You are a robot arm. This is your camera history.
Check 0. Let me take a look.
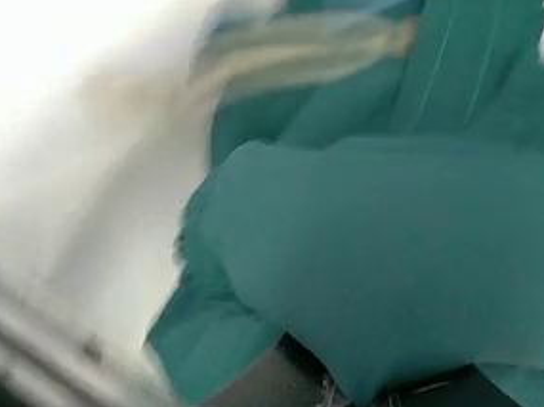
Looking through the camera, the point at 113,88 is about 42.1 cm away.
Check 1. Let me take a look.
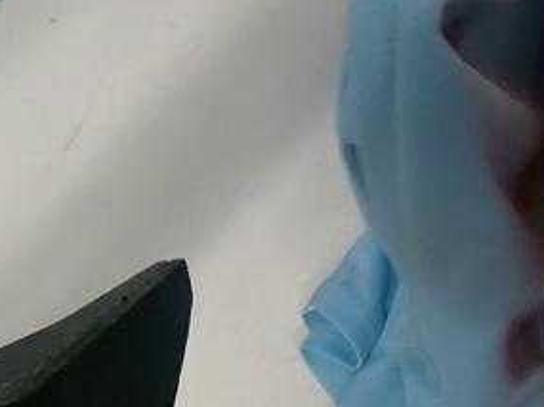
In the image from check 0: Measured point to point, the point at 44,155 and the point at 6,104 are 4.2 cm apart.
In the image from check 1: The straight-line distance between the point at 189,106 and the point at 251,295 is 13.9 cm.
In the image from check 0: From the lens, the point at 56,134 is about 41.3 cm away.
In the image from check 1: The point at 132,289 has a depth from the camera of 12.9 cm.
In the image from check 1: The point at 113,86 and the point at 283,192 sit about 14.5 cm from each other.
